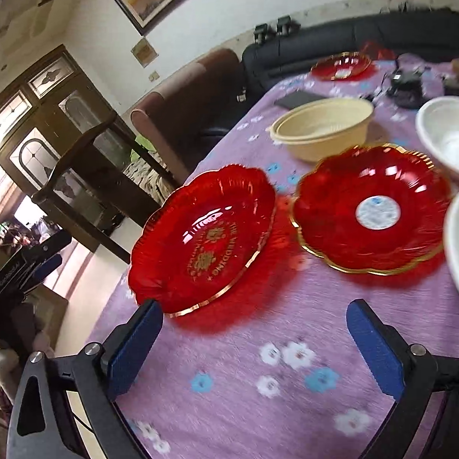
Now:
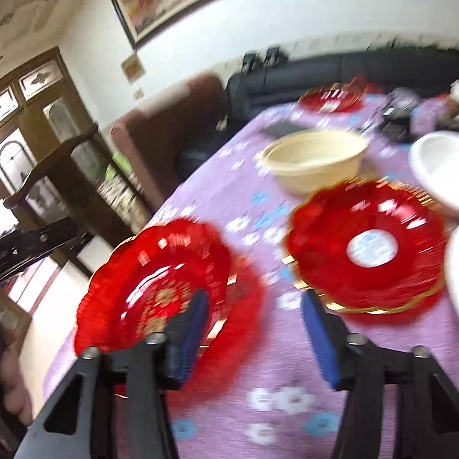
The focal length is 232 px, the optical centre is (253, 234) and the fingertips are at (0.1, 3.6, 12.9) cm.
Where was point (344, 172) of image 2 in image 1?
[351, 140]
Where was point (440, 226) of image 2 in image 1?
[445, 191]
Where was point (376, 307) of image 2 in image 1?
[377, 269]
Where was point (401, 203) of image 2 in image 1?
[406, 168]
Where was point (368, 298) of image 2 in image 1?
[370, 260]
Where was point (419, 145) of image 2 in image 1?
[423, 111]
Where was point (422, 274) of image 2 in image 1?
[423, 238]
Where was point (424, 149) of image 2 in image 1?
[429, 116]
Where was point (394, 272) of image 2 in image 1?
[396, 236]
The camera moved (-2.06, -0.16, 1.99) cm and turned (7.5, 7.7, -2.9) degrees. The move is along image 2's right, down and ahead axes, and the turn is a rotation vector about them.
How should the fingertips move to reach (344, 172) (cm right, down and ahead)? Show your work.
Same point in image 1: (351, 140)
Lens distortion: too large to triangulate
Depth ≈ 26.2 cm
Right of the camera ≈ 11.1 cm
Down from the camera ≈ -7.5 cm
Offset = (right, down, depth) − fingertips = (11.1, -7.5, 26.2) − (0.1, 3.6, 12.9) = (11.0, -11.1, 13.3) cm
Between the fingers? no
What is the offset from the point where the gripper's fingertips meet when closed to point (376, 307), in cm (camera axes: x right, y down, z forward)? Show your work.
Same point in image 1: (377, 269)
Lens distortion: too large to triangulate
Depth ≈ 14.1 cm
Right of the camera ≈ 8.7 cm
Down from the camera ≈ 5.2 cm
Offset = (right, down, depth) − fingertips = (8.7, 5.2, 14.1) − (0.1, 3.6, 12.9) = (8.6, 1.6, 1.2) cm
Between the fingers? no
